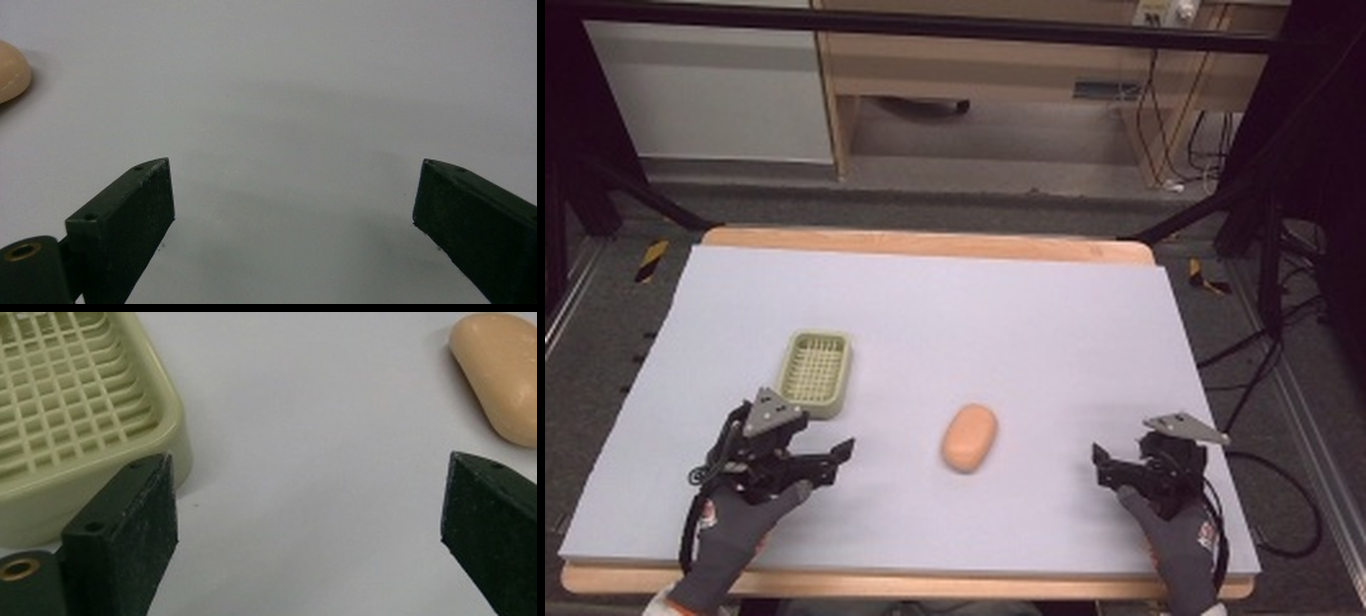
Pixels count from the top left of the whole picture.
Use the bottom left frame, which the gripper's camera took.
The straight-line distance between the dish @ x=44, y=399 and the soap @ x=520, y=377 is 8.7 in.
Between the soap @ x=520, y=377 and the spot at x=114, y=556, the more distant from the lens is the soap @ x=520, y=377.
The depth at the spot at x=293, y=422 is 7.9 in.
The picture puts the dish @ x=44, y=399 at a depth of 6.7 in.
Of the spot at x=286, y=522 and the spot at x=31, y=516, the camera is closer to the spot at x=31, y=516.
